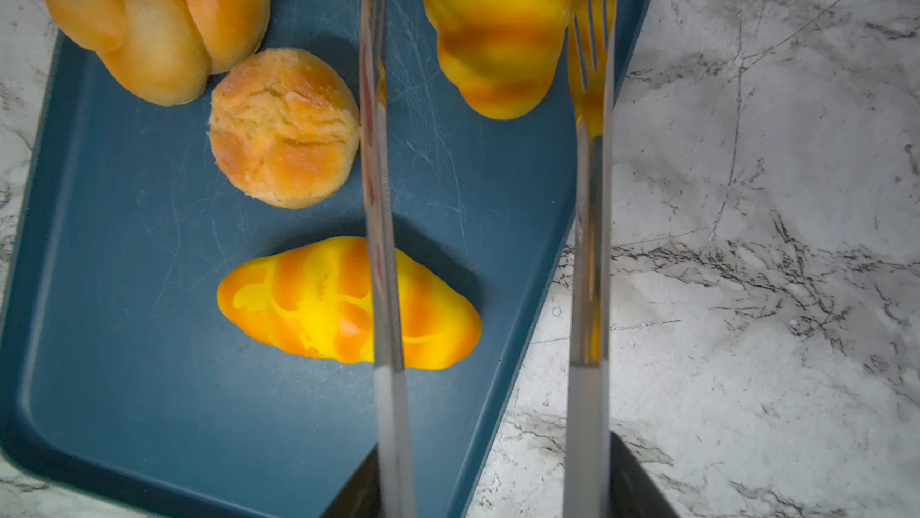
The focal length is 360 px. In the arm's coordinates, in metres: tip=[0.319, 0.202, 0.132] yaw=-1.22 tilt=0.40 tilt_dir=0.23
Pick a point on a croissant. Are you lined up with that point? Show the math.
Croissant: at (294, 297)
Spot straight below the gripper: (487, 332)
Error right in the image: about -0.089 m
Error up in the image: about 0.026 m
Image right, in the arm's axes = (cos(yaw), sin(yaw)) = (cos(-1.22), sin(-1.22)) = (0.344, -0.939)
Image up, in the arm's axes = (-sin(yaw), cos(yaw)) = (0.939, 0.344)
Move = error right * image right + error up * image up = -0.089 * (0.344, -0.939) + 0.026 * (0.939, 0.344) = (-0.006, 0.093) m
Goal = tip + move = (0.319, 0.202) + (-0.006, 0.093) = (0.313, 0.295) m
Length of the move = sqrt((-0.006)^2 + 0.093^2) = 0.093 m
Lined up (within 0.02 m)? 0.093 >= 0.02, so no
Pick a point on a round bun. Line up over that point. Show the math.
Round bun: at (283, 110)
Spot straight below the gripper: (487, 332)
Error right in the image: about -0.090 m
Error up in the image: about 0.102 m
Image right, in the arm's axes = (cos(yaw), sin(yaw)) = (cos(-1.22), sin(-1.22)) = (0.344, -0.939)
Image up, in the arm's axes = (-sin(yaw), cos(yaw)) = (0.939, 0.344)
Move = error right * image right + error up * image up = -0.090 * (0.344, -0.939) + 0.102 * (0.939, 0.344) = (0.065, 0.120) m
Goal = tip + move = (0.319, 0.202) + (0.065, 0.120) = (0.384, 0.322) m
Length of the move = sqrt(0.065^2 + 0.120^2) = 0.136 m
Lined up before the move (within 0.02 m)? 0.136 >= 0.02, so no
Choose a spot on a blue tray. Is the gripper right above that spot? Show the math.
Blue tray: at (147, 407)
Spot straight below the gripper: (487, 332)
Error right in the image: about -0.197 m
Error up in the image: about -0.043 m
Image right, in the arm's axes = (cos(yaw), sin(yaw)) = (cos(-1.22), sin(-1.22)) = (0.344, -0.939)
Image up, in the arm's axes = (-sin(yaw), cos(yaw)) = (0.939, 0.344)
Move = error right * image right + error up * image up = -0.197 * (0.344, -0.939) + (-0.043) * (0.939, 0.344) = (-0.108, 0.170) m
Goal = tip + move = (0.319, 0.202) + (-0.108, 0.170) = (0.211, 0.372) m
Length of the move = sqrt((-0.108)^2 + 0.170^2) = 0.201 m
Lined up (within 0.02 m)? 0.201 >= 0.02, so no
